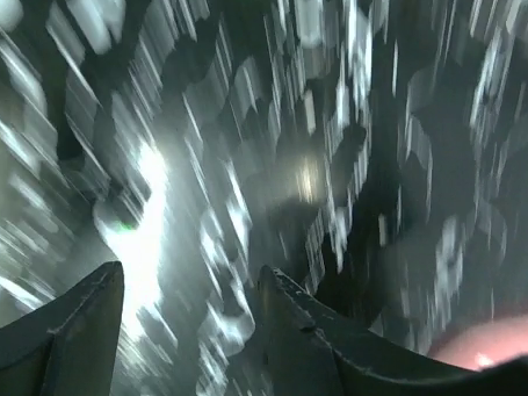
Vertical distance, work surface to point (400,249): 0.0 centimeters
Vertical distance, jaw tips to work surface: 9.2 centimeters
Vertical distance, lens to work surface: 22.7 centimeters
